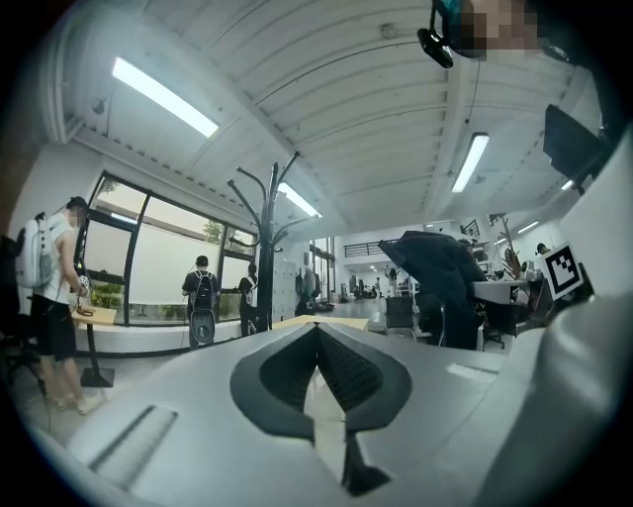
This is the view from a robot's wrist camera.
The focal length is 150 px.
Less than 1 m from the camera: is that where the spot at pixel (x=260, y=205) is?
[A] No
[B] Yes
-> A
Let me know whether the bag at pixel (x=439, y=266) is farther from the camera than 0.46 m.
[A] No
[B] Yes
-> A
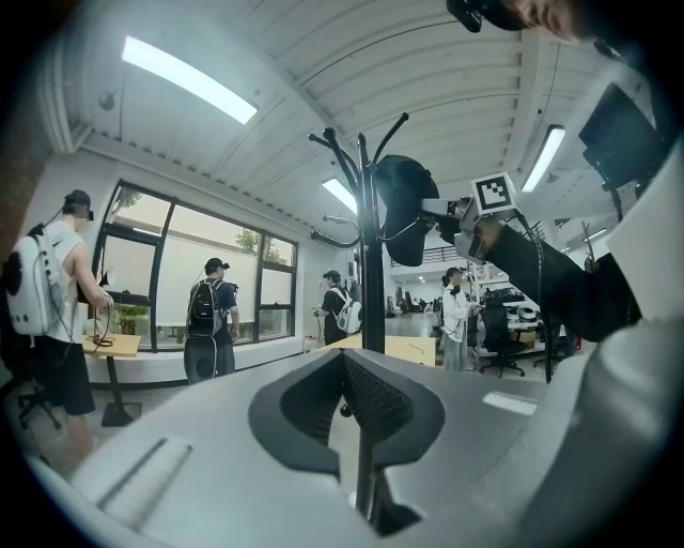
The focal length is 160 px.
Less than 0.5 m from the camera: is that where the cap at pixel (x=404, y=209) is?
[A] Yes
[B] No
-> A
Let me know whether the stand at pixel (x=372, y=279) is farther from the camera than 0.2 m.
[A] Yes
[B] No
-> A
